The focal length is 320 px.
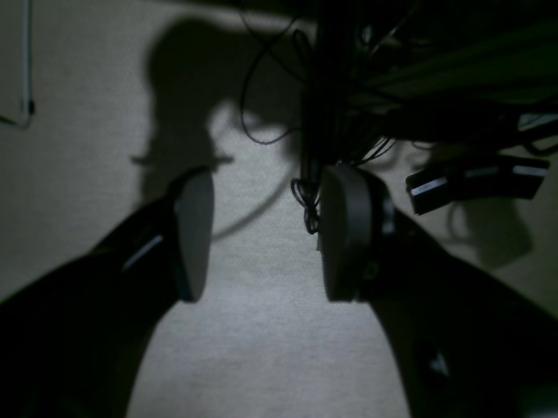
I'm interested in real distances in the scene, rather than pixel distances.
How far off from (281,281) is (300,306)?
33mm

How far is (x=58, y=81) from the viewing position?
0.23 m

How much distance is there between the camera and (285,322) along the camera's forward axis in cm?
30.5

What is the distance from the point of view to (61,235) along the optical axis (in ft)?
0.87

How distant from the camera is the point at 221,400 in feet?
1.04

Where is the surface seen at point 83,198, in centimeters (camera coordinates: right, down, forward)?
(-16.1, -0.9, 25.8)

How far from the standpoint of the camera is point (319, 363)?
31.9 cm

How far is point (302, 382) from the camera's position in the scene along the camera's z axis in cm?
32.2

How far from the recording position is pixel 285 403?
0.33 meters

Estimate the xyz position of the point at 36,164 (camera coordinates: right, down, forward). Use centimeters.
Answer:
(-19.3, -3.6, 24.8)

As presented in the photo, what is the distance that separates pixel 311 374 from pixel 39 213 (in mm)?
292

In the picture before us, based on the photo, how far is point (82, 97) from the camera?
0.778 feet

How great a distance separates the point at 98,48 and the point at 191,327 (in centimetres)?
24.5

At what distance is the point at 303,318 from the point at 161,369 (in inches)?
5.82

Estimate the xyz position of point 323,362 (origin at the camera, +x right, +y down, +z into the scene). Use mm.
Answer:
(45, 156, 318)

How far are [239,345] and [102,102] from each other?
245 millimetres

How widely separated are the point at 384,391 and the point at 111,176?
34.0cm

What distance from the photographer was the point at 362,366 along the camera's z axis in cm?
32.2
